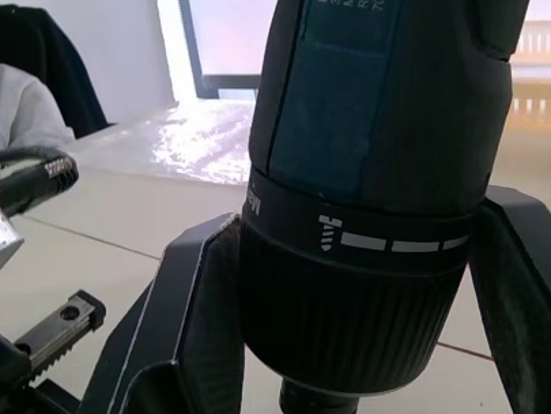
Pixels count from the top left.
With the surface at [372, 44] set to zero depth, the surface at [406, 354] sits at 0.8 inches.
In the comparison between the surface at [177, 151] and the surface at [316, 339], the closer to the camera is the surface at [316, 339].
Taking depth into account, the surface at [403, 328] and the surface at [310, 177] are 1.2 inches apart.
The surface at [403, 328] sits 3.4 inches from the camera.
From the viewpoint of this photo, the surface at [189, 245] is 3.4 inches away.
